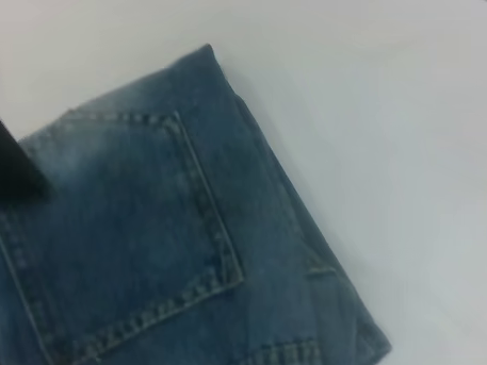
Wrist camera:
Input: Set the gripper width for the pocket at (129, 245): how wide is it (millimeters)? Number only.
Output: 122
Input: Please tell me the depth of the pocket at (129, 245) as seen from the camera. (in millimeters) Number only.
Output: 364
